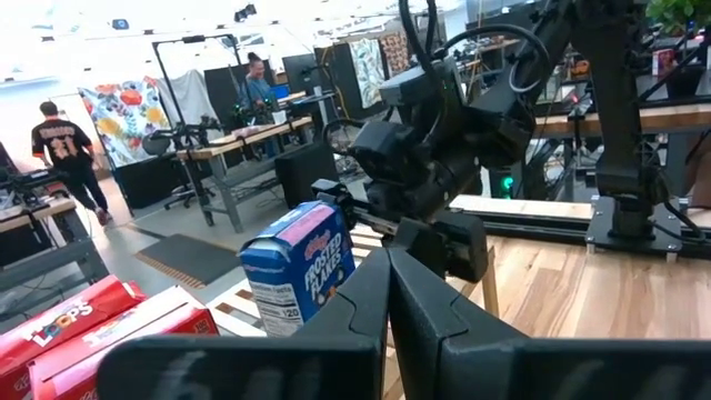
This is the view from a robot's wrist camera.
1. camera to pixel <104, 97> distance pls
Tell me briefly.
Close to 15.7 ft.
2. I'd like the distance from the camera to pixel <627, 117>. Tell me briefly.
Somewhere near 1.7 ft.
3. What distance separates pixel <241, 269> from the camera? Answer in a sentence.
The depth is 9.3 ft.
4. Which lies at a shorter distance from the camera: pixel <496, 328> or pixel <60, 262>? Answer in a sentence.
It's pixel <496, 328>.
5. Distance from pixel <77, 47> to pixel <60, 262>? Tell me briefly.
Roughly 11.3 ft.
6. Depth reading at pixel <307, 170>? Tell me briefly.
Depth: 12.4 ft.
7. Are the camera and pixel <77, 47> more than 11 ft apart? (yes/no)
Yes
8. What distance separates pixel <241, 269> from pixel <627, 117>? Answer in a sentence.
I get 9.0 ft.
